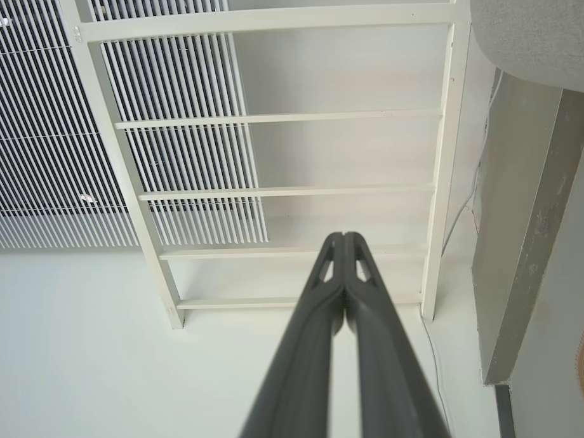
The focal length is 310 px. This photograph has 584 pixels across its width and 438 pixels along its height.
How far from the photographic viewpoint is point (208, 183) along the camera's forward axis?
2.977ft

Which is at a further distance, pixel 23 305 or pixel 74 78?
pixel 23 305

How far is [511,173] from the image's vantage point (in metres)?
0.713

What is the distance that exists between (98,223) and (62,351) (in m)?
0.466

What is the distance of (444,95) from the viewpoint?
679 mm

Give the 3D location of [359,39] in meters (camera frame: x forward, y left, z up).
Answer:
(0.859, -0.194, 0.517)

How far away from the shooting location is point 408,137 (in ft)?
3.168

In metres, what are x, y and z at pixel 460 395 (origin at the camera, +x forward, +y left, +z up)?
(0.894, -0.521, -0.549)

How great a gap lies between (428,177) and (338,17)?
0.591 metres

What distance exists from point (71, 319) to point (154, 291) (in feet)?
1.050

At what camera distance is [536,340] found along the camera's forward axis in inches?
28.72

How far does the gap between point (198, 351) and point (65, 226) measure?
69.9 centimetres

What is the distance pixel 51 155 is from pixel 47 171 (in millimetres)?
72

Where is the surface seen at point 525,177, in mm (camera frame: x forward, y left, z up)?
(645, -540, 97)

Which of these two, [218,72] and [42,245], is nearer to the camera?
[218,72]

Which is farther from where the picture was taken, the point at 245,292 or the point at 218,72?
the point at 245,292

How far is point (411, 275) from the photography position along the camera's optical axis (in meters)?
1.015

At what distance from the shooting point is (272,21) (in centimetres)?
67.7

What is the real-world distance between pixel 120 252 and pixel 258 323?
62.2 centimetres

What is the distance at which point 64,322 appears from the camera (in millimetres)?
1222

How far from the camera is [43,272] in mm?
1312
